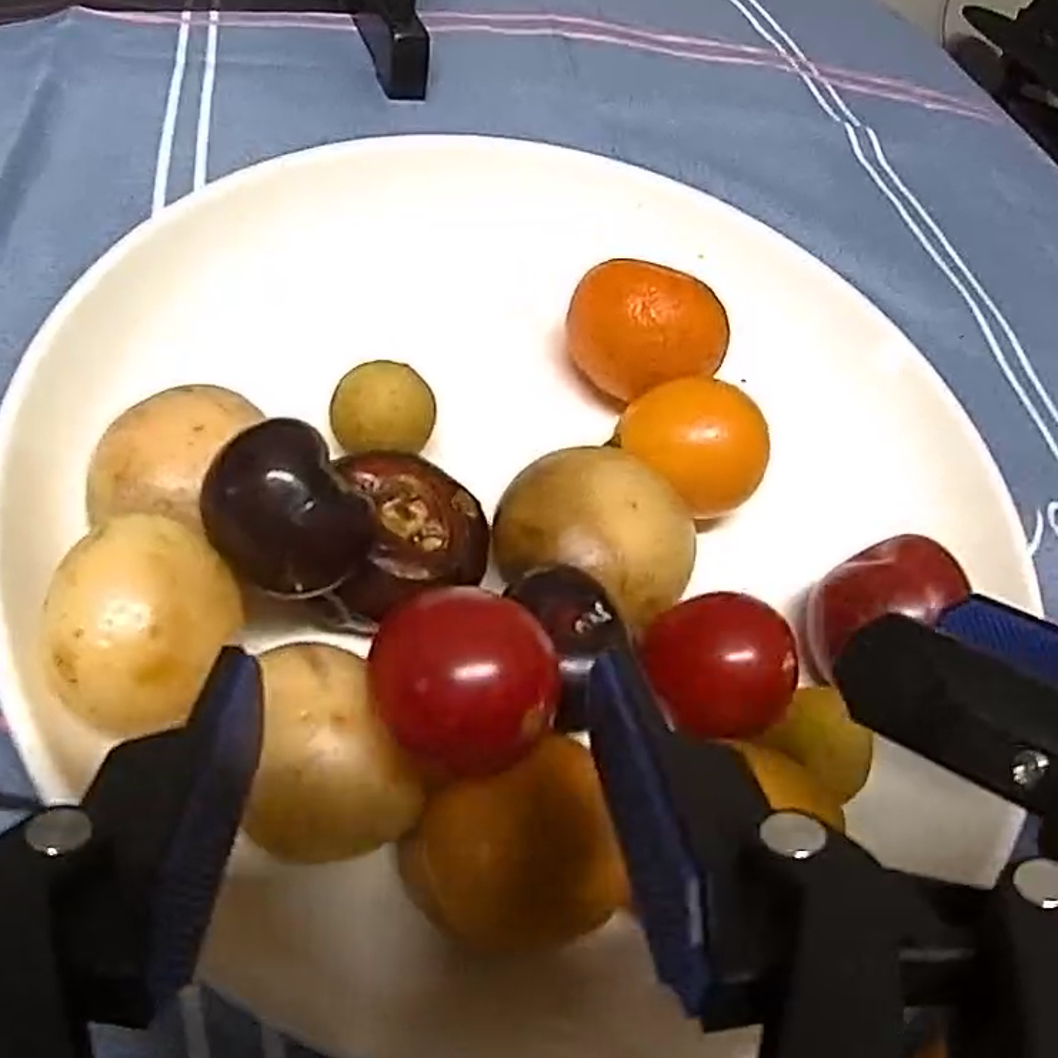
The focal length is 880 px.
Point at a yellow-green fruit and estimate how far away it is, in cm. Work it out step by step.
Pixel: (386, 409)
Edge pixels: (330, 404), (436, 407)
Size in pixels = sqrt((436 - 330)**2 + (407 - 404)**2) = 106 px
Real size ~ 2.4 cm
Distance from the camera = focal length * real size / size in pixels = 880 * 2.4 / 106 = 19.9 cm
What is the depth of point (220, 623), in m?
0.146
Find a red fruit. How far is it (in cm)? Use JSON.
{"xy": [908, 576], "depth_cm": 17.1}
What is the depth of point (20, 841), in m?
0.072
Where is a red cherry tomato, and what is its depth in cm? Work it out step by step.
Pixel: (457, 667)
Edge pixels: (376, 635), (550, 722)
Size in pixels = sqrt((550 - 376)**2 + (722 - 635)**2) = 195 px
Real size ~ 3.0 cm
Distance from the camera = focal length * real size / size in pixels = 880 * 3.0 / 195 = 13.5 cm
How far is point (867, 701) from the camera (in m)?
0.119
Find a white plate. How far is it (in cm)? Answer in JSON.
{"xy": [440, 254], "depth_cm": 25.5}
